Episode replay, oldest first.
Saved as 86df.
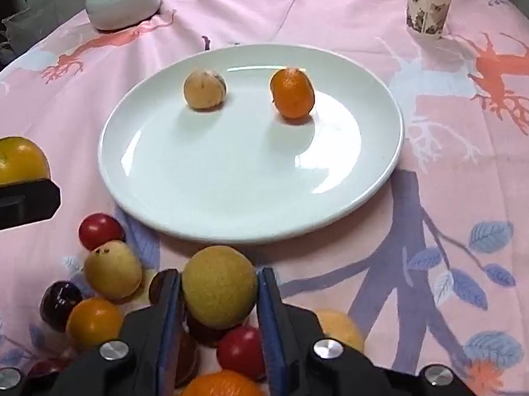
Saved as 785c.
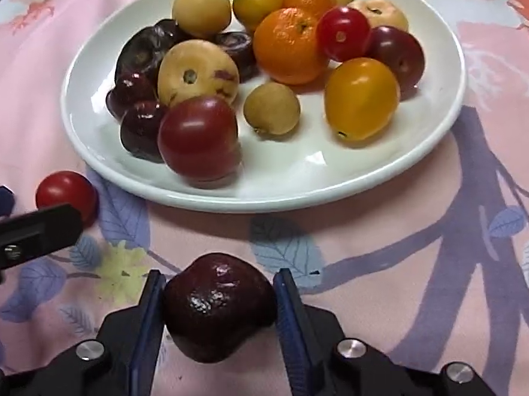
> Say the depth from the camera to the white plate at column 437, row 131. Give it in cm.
14.3 cm
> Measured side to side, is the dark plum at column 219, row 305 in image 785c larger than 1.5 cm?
yes
